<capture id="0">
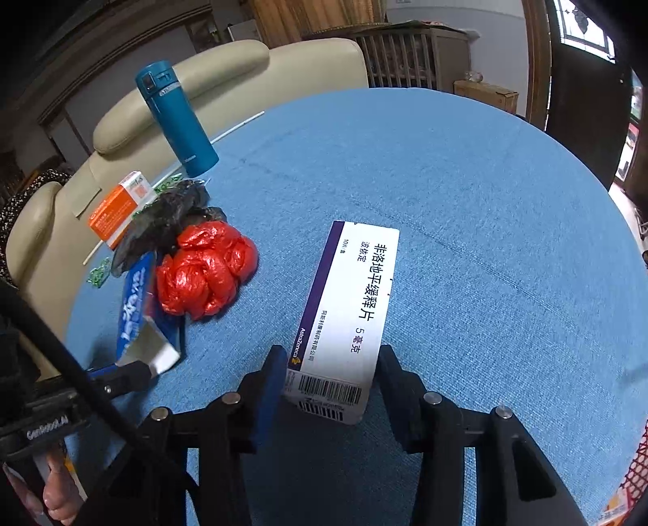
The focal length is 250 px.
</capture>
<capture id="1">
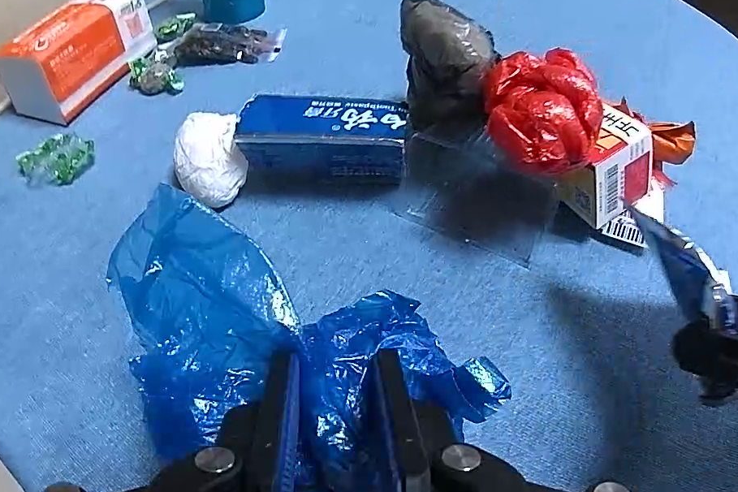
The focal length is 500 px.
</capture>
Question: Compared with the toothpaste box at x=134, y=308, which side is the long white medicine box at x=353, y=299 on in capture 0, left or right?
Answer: right

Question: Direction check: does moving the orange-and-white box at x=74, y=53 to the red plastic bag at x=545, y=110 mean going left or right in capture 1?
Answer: right

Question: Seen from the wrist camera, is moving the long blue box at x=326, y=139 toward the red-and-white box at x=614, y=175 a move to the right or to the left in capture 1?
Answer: right

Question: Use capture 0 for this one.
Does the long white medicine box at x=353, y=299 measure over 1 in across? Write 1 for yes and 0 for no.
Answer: 1

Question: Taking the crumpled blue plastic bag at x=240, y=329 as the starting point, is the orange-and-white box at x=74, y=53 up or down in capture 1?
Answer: up

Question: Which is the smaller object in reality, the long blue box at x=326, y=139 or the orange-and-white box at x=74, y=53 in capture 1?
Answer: the long blue box

